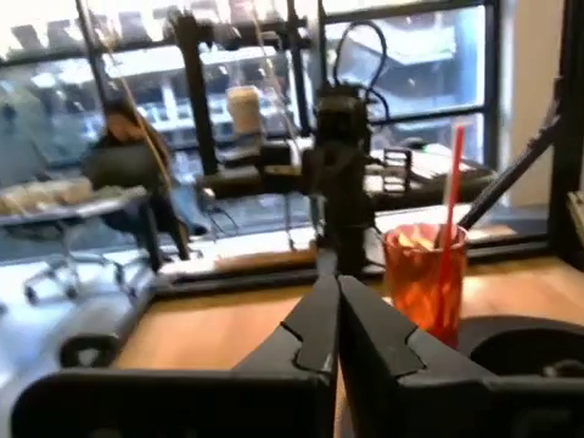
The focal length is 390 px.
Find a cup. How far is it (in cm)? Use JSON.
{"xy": [424, 286], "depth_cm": 42.1}
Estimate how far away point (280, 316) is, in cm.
61.3
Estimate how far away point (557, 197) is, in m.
0.654
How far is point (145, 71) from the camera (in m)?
3.112
